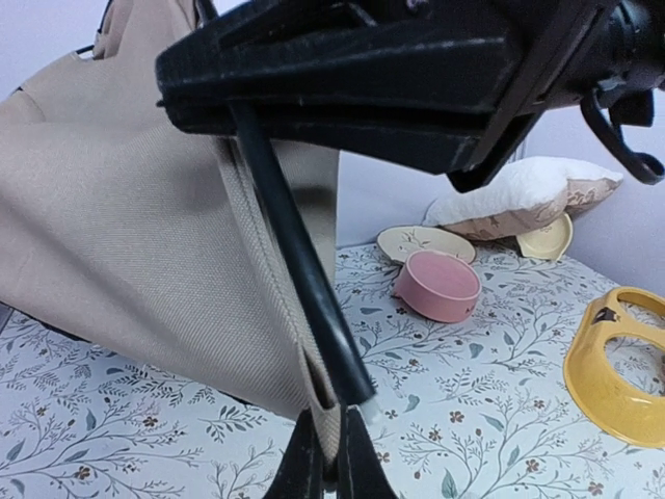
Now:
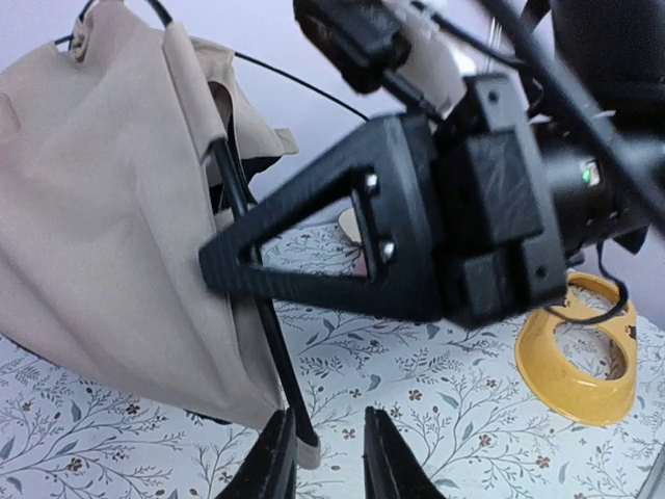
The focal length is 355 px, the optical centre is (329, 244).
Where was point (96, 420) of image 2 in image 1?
[110, 430]
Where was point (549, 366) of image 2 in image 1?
[600, 384]
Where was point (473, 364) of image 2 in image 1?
[519, 384]
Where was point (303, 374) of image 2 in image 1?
hidden
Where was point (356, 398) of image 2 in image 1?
[392, 419]
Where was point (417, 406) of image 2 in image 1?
[458, 429]
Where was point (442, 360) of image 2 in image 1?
[485, 380]
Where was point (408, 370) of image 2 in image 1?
[450, 391]
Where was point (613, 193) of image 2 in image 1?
moved
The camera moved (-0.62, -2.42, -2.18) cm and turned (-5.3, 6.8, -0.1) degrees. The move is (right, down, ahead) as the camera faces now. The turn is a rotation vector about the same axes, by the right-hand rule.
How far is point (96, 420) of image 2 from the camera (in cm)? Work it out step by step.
In image 1: (110, 430)
Lens distortion: too large to triangulate
Depth: about 28.4 cm
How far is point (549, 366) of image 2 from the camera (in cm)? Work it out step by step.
In image 1: (600, 384)
Lens distortion: too large to triangulate
Depth: about 36.9 cm
